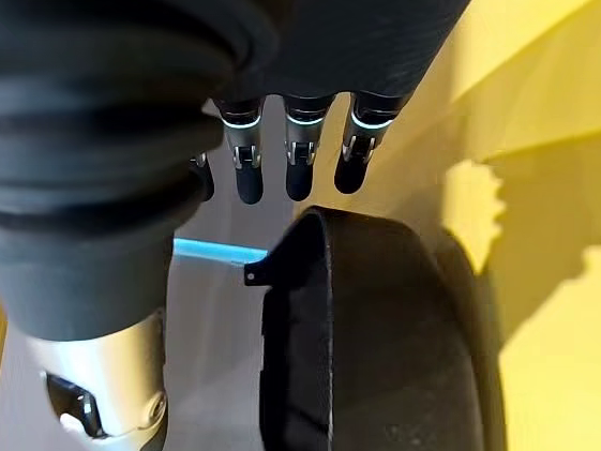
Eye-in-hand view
1. From the viewpoint of this shot, is the point at (550, 173) under 50 mm away?
A. No
B. Yes
A. No
2. How far away does the point at (542, 405) sit from the point where this was shot?
A. 401 mm
B. 111 mm
C. 261 mm
D. 171 mm
B. 111 mm
3. What's the length of the vector from the point at (512, 159) to the point at (508, 234)?
A. 18 mm
B. 31 mm
B. 31 mm
4. How far away from the viewer does the point at (512, 159) sit?
A. 144 mm
B. 81 mm
C. 26 mm
D. 45 mm
A. 144 mm
5. From this vantage point, how far off is the point at (523, 309)?
A. 254 mm
B. 125 mm
B. 125 mm
6. Measure the straight-line distance from the point at (550, 173) to the point at (542, 405).
A. 128 mm
B. 336 mm
C. 79 mm
D. 207 mm
C. 79 mm
7. What's the z-distance of the point at (474, 76) from the camera?
A. 177 mm
B. 42 mm
C. 364 mm
D. 86 mm
A. 177 mm
8. Tell me the distance from the viewpoint to the point at (47, 351).
A. 39 mm
B. 71 mm
B. 71 mm
